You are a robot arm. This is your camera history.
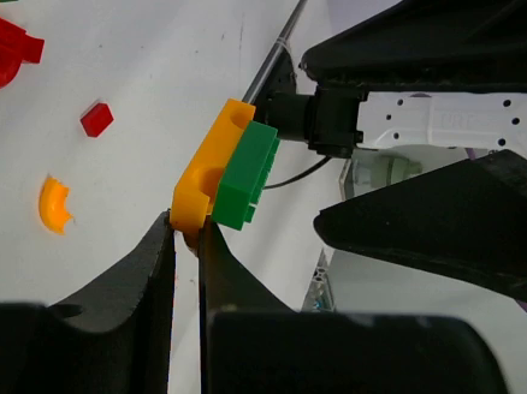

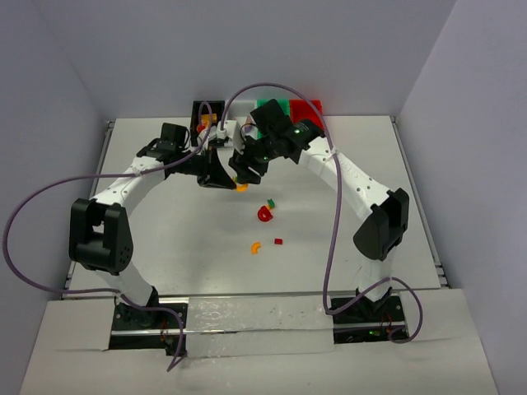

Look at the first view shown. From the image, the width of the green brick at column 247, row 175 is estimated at 0.012 meters.
